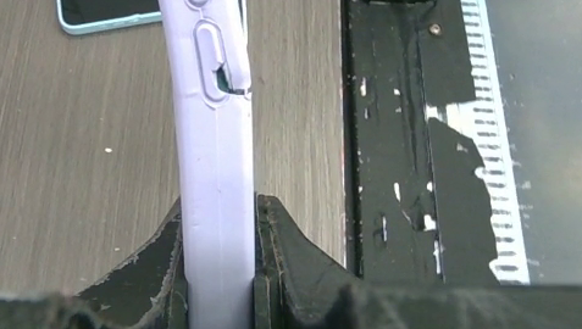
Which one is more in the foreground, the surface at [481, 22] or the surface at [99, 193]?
The surface at [99, 193]
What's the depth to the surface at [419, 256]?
414 mm
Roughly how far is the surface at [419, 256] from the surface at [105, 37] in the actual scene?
318 mm
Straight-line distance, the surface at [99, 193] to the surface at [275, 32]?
206 mm
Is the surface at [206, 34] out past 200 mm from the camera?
No
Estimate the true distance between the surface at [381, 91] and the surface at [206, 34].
395 mm
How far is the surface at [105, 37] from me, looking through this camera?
446 mm
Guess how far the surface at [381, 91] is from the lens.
459 mm
